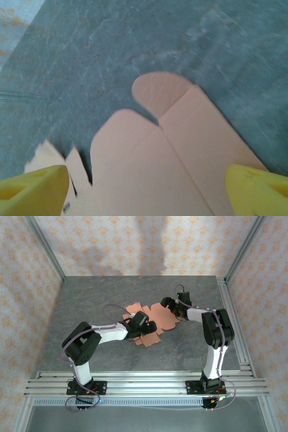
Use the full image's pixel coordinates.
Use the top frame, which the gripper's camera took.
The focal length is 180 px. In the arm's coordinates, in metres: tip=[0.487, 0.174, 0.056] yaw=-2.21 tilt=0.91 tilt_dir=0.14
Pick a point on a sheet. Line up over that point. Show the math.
Sheet: pixel (180, 157)
Where the gripper would land: (180, 163)
Error right in the image ≈ 0.001 m
Error up in the image ≈ 0.004 m
Image right, in the arm's axes = (cos(yaw), sin(yaw)) = (cos(-2.21), sin(-2.21)) = (-0.597, -0.803)
Image up, in the arm's axes = (-sin(yaw), cos(yaw)) = (0.803, -0.597)
Move = error right × image right + error up × image up = 0.001 × (-0.597, -0.803) + 0.004 × (0.803, -0.597) = (0.003, -0.003) m
Goal = tip + move = (0.487, 0.174) + (0.003, -0.003) = (0.490, 0.171) m
Distance to move = √(0.003² + (-0.003)²) = 0.004 m
Already lined up (within 0.02 m)? 0.004 < 0.02, so yes
